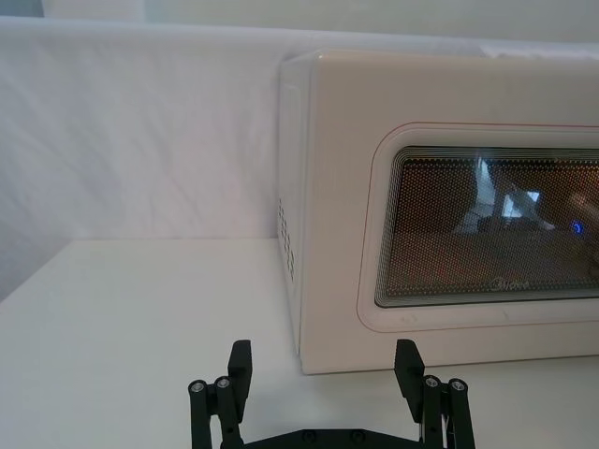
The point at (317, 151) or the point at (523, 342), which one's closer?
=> The point at (317, 151)
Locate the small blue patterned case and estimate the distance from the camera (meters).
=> I can't tell, because I don't see any small blue patterned case.
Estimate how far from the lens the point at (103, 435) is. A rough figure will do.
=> 0.27 m
